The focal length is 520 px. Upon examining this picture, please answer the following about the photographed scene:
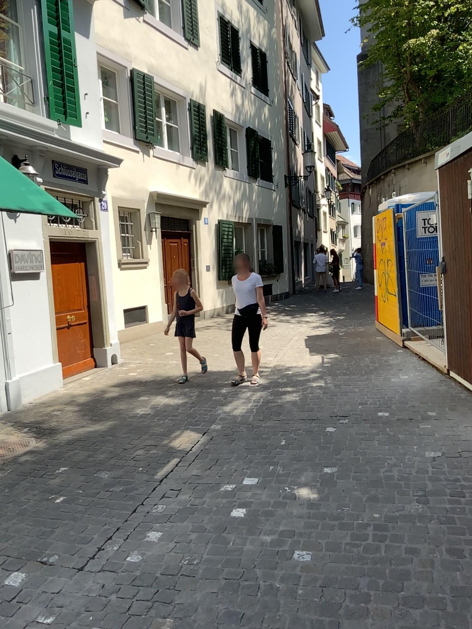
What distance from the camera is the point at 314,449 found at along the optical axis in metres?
4.14

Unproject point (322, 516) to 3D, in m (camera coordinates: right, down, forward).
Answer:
(0.50, 1.20, 3.09)

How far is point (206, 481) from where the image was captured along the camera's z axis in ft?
12.2

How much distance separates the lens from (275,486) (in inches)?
140

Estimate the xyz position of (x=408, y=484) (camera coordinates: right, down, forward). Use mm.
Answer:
(1104, 1106, 3385)

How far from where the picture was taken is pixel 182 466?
401 centimetres

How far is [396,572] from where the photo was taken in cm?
250

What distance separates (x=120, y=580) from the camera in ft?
8.64

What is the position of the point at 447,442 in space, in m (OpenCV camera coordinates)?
(1.61, 0.99, 4.01)

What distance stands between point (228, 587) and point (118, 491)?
1392 mm

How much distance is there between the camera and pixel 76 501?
3525mm

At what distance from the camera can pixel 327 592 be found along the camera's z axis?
94.7 inches

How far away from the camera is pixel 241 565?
267 centimetres

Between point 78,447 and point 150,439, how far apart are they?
2.00ft
